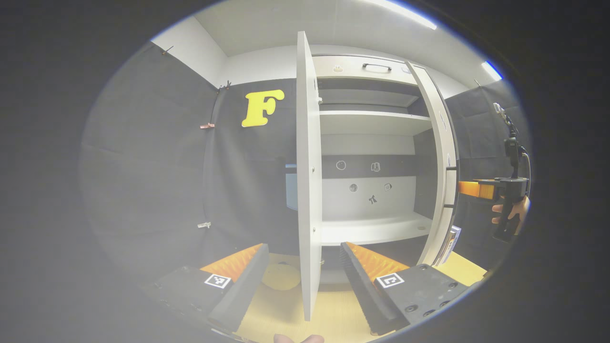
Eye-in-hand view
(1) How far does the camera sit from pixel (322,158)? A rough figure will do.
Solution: Around 71 cm.
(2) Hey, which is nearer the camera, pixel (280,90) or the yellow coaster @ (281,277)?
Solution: The yellow coaster @ (281,277).
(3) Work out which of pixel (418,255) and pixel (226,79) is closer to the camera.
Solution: Pixel (418,255).
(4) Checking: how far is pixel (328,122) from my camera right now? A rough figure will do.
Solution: Around 53 cm.
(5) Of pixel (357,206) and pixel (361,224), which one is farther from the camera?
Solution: Pixel (357,206).
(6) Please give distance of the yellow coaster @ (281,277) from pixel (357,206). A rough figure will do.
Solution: Around 53 cm.
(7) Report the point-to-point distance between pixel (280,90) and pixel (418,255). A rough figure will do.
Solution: Around 140 cm.
